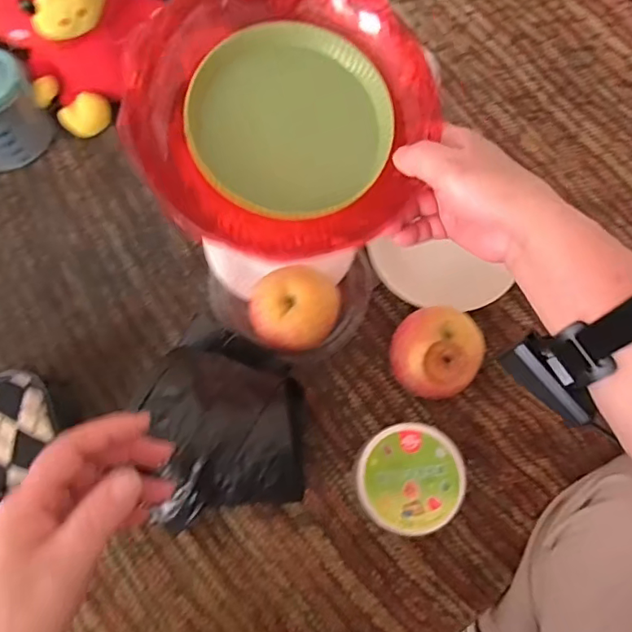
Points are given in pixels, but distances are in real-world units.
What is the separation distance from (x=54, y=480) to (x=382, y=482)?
0.230 meters

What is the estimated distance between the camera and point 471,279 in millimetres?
483

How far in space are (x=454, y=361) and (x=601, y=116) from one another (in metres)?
0.328

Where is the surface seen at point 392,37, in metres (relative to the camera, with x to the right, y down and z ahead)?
(0.055, -0.200, 0.380)

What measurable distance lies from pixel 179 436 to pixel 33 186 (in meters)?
0.362

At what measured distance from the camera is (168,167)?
0.349 metres

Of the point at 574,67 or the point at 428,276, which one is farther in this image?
the point at 574,67

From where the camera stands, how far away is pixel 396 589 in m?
0.425

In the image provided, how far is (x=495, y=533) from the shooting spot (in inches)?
17.17

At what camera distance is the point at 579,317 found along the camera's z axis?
0.309 metres

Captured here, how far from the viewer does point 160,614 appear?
41.8cm

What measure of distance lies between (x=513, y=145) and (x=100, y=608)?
57.5 centimetres

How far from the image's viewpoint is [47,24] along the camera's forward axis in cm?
49.2

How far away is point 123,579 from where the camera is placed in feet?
1.395

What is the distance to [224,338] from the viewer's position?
477mm

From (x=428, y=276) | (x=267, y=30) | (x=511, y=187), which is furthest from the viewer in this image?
(x=428, y=276)

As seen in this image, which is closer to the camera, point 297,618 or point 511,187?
point 511,187

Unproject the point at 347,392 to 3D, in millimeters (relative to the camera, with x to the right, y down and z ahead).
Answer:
(29, 70, 477)

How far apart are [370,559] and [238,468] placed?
0.139 m

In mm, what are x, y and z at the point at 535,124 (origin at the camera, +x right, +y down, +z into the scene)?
(230, -201, 552)

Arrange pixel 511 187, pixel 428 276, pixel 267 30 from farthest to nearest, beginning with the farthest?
pixel 428 276 > pixel 267 30 > pixel 511 187

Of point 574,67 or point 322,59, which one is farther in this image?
point 574,67

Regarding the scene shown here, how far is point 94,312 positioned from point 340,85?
1.029 ft
